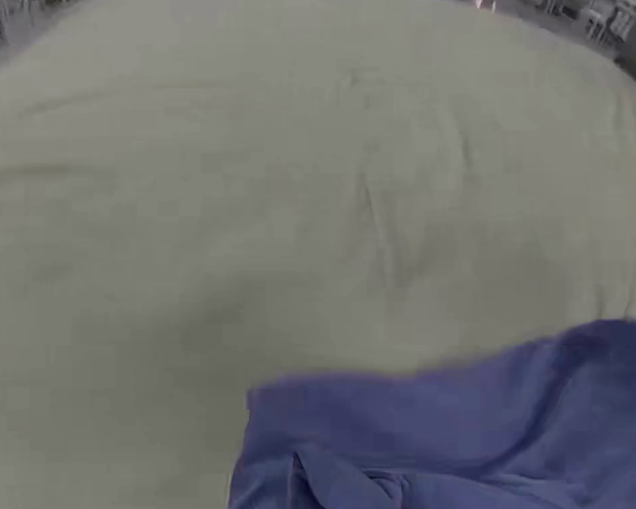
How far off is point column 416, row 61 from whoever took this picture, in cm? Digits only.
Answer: 60.5
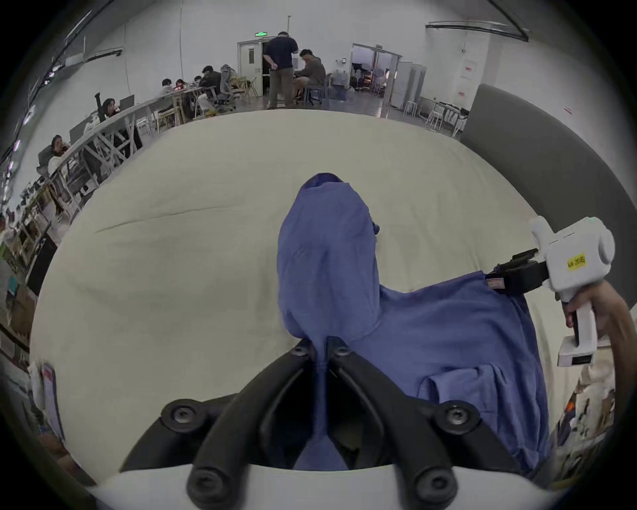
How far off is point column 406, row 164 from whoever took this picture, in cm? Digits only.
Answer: 45.8
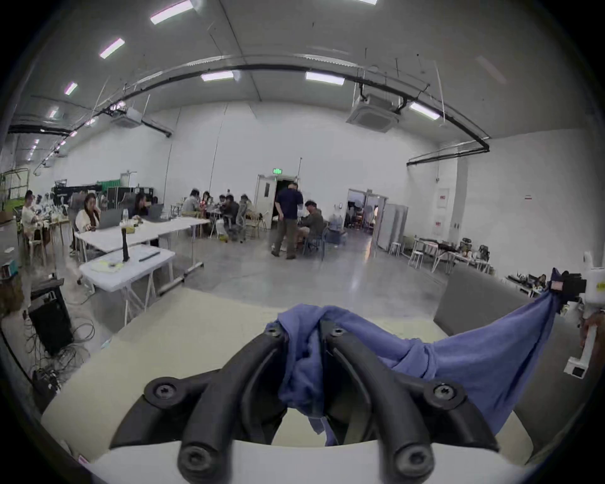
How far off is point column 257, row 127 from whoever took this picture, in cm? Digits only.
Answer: 593.8
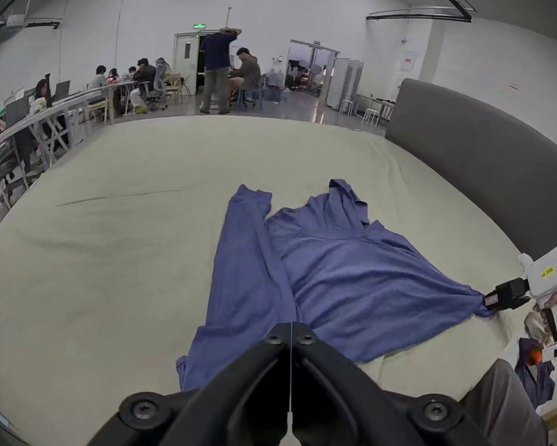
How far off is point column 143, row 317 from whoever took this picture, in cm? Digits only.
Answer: 22.8
